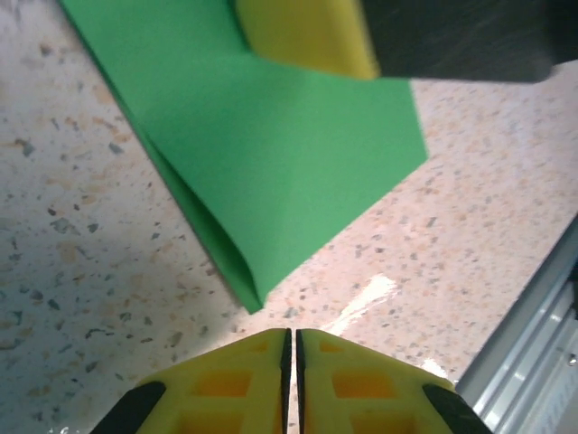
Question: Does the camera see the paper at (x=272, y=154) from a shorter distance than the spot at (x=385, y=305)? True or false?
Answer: True

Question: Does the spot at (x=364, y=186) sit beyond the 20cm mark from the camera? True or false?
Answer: False

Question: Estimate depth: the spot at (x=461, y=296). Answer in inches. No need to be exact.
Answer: The camera is 7in from the spot at (x=461, y=296).

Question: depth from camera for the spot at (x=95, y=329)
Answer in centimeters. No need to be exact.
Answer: About 8cm from the camera.

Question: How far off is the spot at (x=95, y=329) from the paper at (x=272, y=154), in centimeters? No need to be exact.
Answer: Somewhere around 7cm.

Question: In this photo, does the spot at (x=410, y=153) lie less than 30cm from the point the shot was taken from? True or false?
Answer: True

